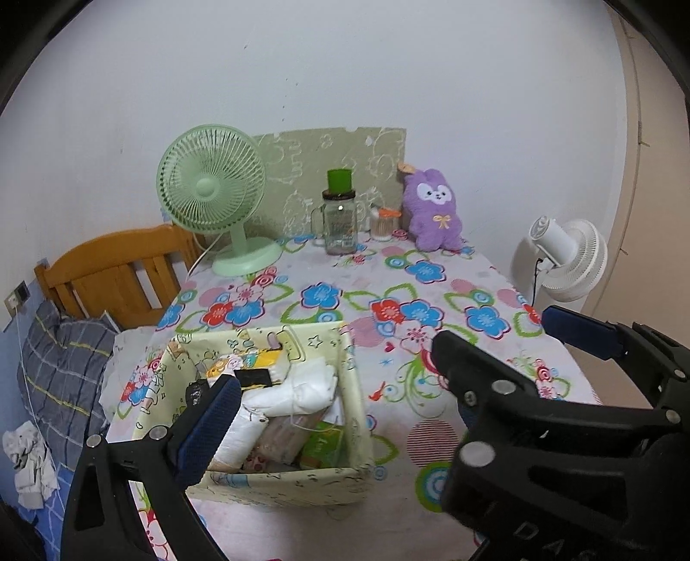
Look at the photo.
**For the log: distance between the green fan at x=216, y=190 and the small container at x=384, y=222?**
39.3 centimetres.

**Which is farther from the spot the photo was taken from, the purple plush rabbit at x=434, y=212 or the yellow cartoon-print pack at x=242, y=360?**
The purple plush rabbit.

**Quick one: the green fan at x=216, y=190 or the small container at x=384, y=222, which is farther out from the camera?**
The small container.

**The spot at x=129, y=267 — depth?**
64.0 centimetres.

**what depth is the fabric bin at x=276, y=479 at**
13.8 centimetres.

**Tell me the distance between the camera and the spot at x=536, y=149.**
58.6 centimetres.

**Please tell me the depth of the spot at x=374, y=383 as seen from the camera.**
31.8 centimetres.

**Distance from the yellow cartoon-print pack at x=242, y=360 to the purple plush rabbit at x=434, y=212?**
53.0 centimetres.

